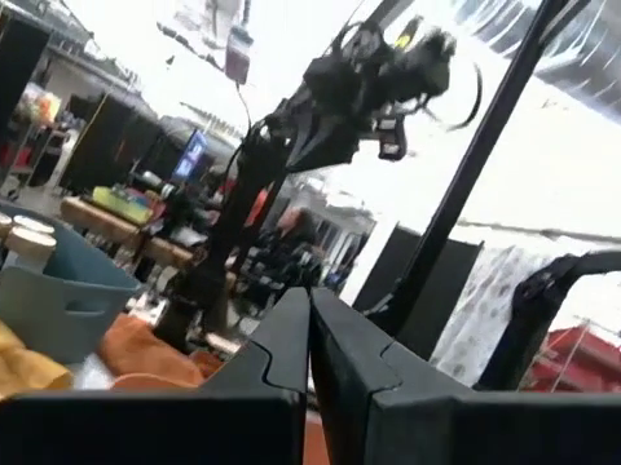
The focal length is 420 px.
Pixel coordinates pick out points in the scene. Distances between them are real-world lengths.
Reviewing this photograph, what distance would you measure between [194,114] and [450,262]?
10.516ft

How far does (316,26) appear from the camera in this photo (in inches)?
147.79

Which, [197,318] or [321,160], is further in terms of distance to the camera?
[197,318]

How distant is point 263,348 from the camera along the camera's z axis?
70 millimetres

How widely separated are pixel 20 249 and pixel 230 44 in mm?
4008

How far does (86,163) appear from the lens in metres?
4.598

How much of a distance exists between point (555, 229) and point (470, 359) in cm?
156.6

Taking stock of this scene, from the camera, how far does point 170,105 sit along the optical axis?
15.410ft

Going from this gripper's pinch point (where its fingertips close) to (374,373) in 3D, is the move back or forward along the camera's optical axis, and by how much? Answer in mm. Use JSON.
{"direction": "back", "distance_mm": 46}

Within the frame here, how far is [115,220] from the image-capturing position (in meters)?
1.778

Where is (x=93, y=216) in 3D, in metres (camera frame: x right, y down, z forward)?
(-0.925, -0.069, 1.710)

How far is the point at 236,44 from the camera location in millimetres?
4031

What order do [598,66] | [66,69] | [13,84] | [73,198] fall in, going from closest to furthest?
[73,198] → [598,66] → [13,84] → [66,69]

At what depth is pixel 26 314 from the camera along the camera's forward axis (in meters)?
0.435

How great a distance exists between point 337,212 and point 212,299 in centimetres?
412.7

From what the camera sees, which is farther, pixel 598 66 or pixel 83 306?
pixel 598 66

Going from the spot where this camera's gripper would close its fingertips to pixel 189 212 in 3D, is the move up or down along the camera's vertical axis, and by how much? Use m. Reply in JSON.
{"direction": "up", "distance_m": 0.123}

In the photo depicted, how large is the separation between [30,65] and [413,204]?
3.941m

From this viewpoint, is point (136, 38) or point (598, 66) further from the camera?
point (136, 38)

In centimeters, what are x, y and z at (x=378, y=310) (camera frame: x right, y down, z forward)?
(12.9, 15.1, 82.2)

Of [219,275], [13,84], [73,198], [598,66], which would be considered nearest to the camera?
[219,275]

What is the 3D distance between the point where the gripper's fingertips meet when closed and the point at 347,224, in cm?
474.2

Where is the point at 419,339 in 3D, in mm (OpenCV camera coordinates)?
(955, 943, 3784)

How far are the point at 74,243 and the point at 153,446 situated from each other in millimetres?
709

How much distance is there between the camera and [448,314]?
12.502 ft

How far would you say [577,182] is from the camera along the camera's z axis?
365.1 cm

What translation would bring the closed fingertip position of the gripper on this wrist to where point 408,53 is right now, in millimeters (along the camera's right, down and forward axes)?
(109, -222, 375)
